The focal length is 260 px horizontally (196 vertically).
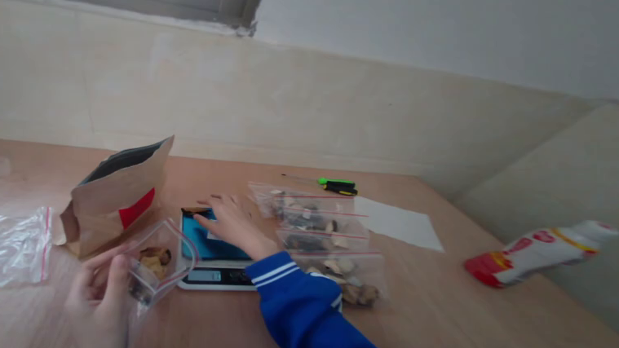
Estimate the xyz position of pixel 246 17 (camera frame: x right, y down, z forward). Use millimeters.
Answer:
(-102, -368, 435)

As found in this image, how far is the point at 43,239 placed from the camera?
0.29 m

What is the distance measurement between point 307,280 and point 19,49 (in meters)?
0.66

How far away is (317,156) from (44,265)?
67.1 centimetres

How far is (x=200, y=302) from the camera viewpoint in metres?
0.34

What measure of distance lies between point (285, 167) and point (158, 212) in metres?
0.40

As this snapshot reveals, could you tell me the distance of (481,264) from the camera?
0.61 metres

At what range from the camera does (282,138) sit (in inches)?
26.05

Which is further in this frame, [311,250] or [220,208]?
[311,250]

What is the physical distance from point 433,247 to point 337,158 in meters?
0.34

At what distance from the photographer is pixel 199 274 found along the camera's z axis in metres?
0.35

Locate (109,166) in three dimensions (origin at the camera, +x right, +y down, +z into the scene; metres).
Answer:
(-0.198, -0.009, 0.219)

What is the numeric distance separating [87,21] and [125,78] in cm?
12.9

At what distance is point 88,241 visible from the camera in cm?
28.6

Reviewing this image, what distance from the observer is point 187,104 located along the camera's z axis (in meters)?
0.49

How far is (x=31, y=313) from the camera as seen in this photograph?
0.23 metres

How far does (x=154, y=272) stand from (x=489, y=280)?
0.57 metres

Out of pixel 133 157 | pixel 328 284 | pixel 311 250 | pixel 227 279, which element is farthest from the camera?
pixel 311 250

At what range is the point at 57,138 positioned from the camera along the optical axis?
434 mm

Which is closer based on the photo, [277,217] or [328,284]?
[328,284]

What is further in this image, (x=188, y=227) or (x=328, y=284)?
(x=188, y=227)

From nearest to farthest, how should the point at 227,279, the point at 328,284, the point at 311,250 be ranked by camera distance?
the point at 328,284 < the point at 227,279 < the point at 311,250

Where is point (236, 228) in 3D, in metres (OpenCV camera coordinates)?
(-0.095, 0.099, 0.347)
